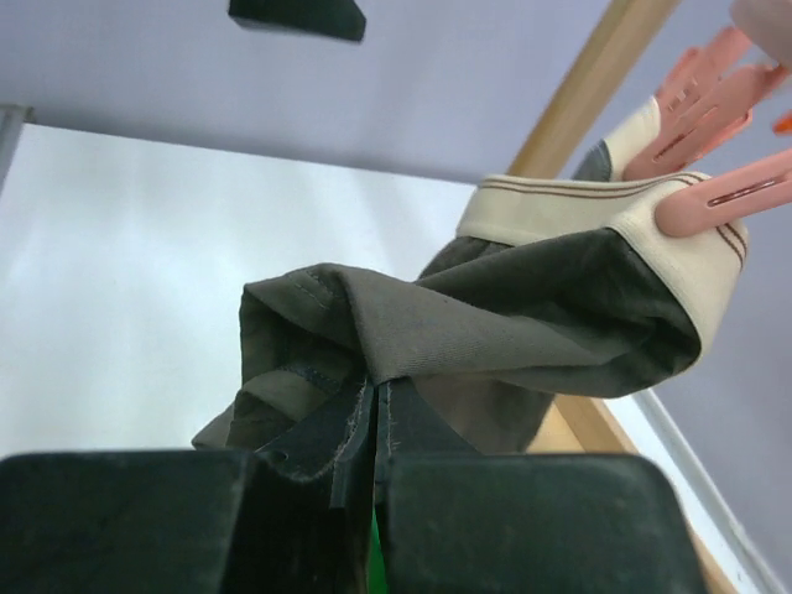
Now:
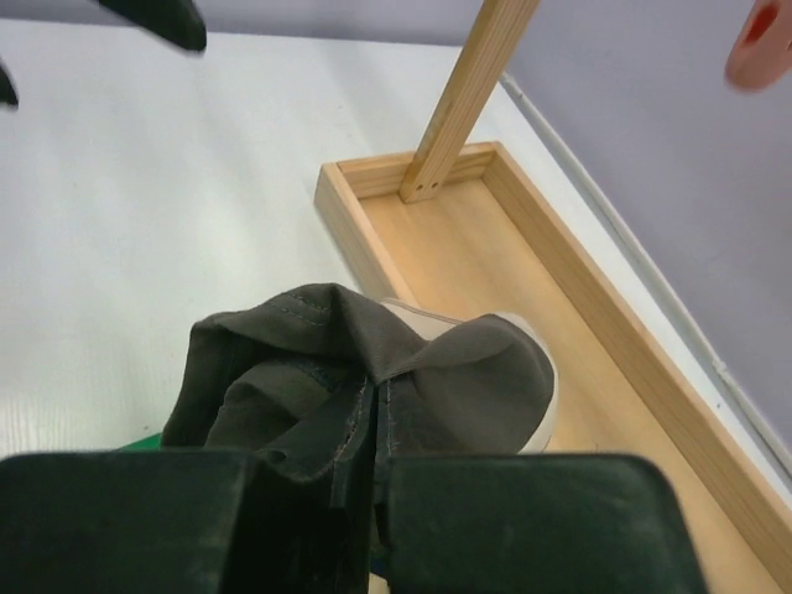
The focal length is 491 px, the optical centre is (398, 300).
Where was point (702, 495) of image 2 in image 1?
out of view
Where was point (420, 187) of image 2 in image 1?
hidden
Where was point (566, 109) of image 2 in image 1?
hidden
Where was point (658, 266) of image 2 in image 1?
[670, 414]
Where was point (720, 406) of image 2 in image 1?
[741, 578]
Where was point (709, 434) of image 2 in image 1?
out of view
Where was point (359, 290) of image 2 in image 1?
hidden
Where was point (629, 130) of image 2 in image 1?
hidden
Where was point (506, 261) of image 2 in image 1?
hidden
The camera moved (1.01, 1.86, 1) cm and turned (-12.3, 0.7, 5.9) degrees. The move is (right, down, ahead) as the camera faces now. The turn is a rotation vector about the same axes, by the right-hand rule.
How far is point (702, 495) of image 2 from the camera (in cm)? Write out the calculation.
Match in image 1: out of view, so can't triangulate
Depth by eye ≈ 45.8 cm
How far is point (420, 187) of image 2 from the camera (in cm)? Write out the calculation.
Match in image 1: hidden, so can't triangulate
Depth by eye ≈ 53.9 cm
